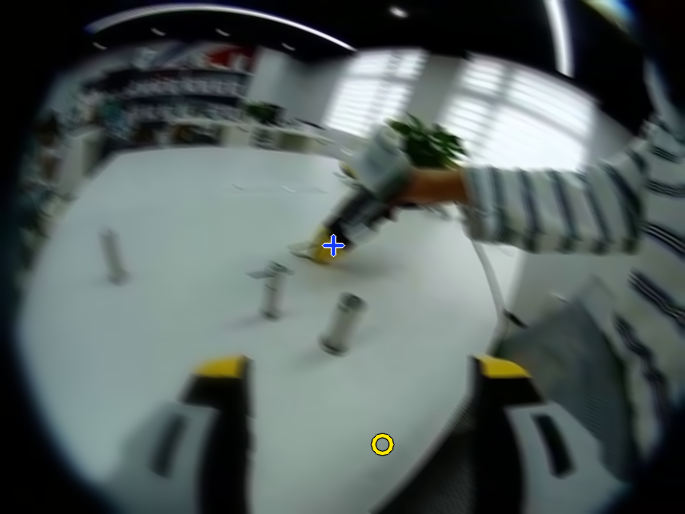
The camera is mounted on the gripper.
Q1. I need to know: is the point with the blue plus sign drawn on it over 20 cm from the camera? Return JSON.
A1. {"value": true}

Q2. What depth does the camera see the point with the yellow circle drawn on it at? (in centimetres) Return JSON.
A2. {"value_cm": 14.3}

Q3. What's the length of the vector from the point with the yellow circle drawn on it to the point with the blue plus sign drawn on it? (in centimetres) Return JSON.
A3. {"value_cm": 24.3}

